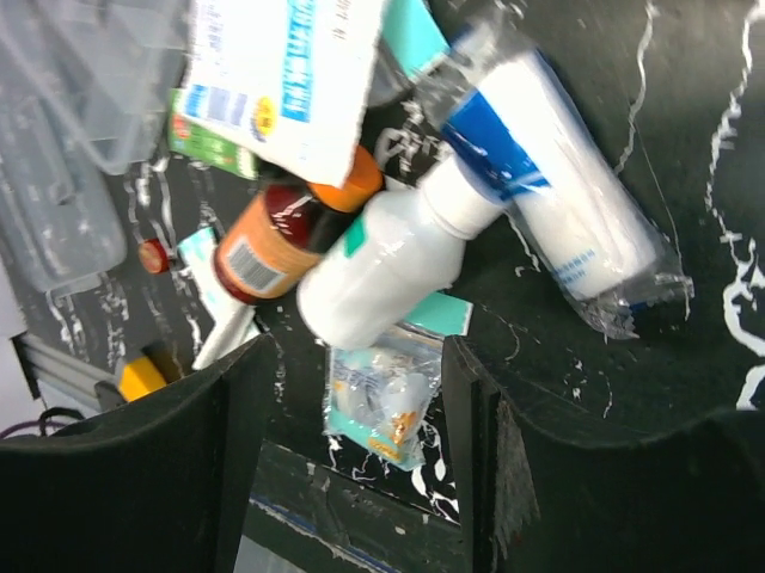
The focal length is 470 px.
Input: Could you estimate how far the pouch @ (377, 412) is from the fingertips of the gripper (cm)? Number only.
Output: 9.8
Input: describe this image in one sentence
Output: A black two-jaw gripper is over a dark, white-veined surface holding a white bottle, a brown bottle with an orange label, a clear-wrapped white roll, small packets and clear plastic containers.
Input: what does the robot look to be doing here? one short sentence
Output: The gripper seems to be reaching to pick an item from a cluttered table.
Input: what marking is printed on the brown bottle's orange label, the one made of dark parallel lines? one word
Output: barcode
